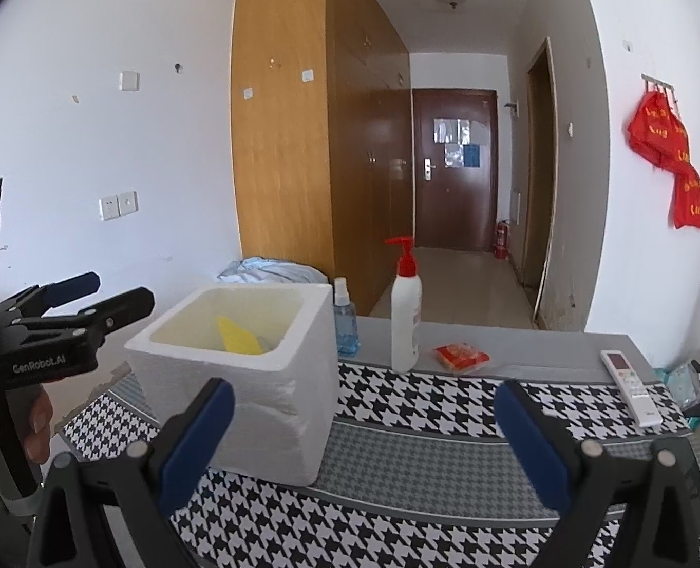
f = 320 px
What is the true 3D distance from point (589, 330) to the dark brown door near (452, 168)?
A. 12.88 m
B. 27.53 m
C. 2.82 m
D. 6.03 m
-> C
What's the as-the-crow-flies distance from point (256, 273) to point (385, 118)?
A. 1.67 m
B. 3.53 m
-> A
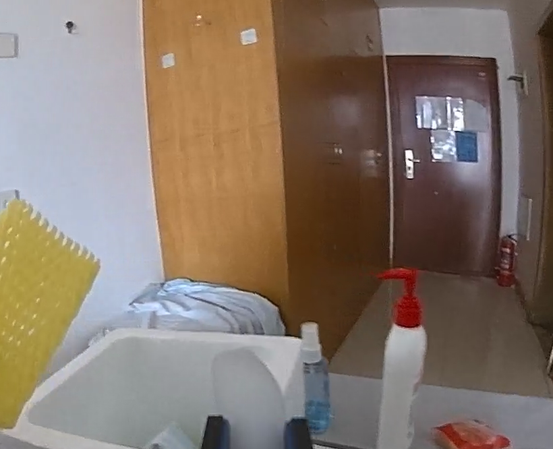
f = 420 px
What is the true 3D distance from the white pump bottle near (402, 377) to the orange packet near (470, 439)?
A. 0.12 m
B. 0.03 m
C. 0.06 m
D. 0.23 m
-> A
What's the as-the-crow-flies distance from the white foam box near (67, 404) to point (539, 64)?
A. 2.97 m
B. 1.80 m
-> A
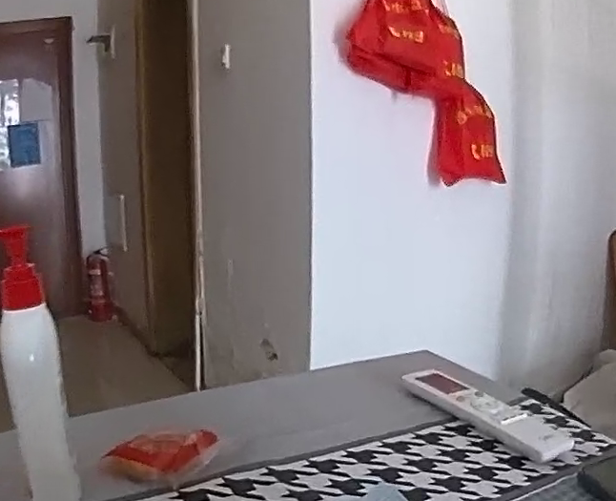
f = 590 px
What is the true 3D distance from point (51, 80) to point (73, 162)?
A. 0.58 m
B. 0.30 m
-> A
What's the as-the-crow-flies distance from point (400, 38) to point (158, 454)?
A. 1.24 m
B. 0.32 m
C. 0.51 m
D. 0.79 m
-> A
